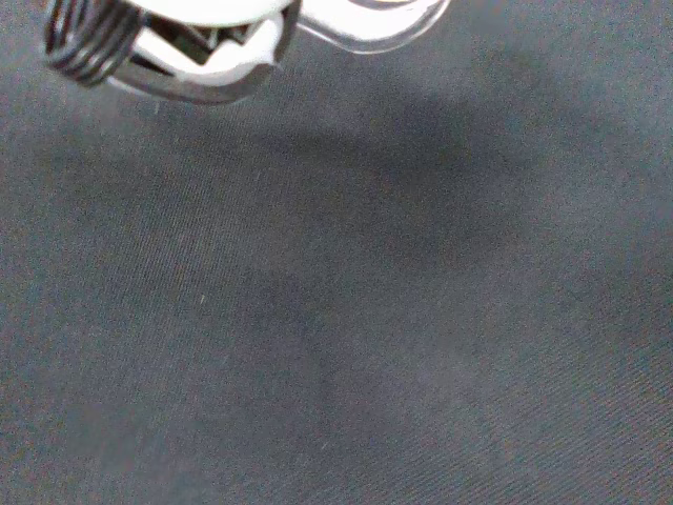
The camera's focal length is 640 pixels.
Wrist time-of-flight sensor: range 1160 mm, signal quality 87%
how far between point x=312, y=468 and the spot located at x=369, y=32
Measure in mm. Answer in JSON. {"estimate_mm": 114}
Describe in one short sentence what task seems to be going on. No clear task can be made out, as only part of what may be the gripper is seen over a bare surface.
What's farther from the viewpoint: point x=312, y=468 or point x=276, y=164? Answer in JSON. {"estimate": "point x=276, y=164"}
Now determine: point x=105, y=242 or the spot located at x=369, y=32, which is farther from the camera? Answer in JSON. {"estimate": "spot located at x=369, y=32"}
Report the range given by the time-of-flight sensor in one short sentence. The time-of-flight sensor gives a range of 1160 mm.
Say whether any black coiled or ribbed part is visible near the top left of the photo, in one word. Yes
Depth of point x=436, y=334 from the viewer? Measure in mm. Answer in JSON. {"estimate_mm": 141}
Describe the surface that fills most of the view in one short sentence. It is a plain dark grey surface that looks like woven fabric.
